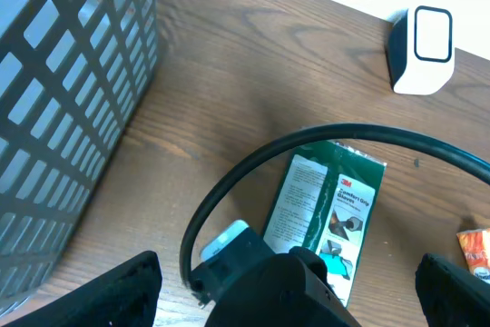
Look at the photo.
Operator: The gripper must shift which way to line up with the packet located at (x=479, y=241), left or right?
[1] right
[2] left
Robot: [1]
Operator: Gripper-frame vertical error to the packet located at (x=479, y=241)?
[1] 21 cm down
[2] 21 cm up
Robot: [1]
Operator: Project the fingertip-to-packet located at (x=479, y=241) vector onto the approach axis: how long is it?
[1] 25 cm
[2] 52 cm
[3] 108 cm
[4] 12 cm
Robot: [1]
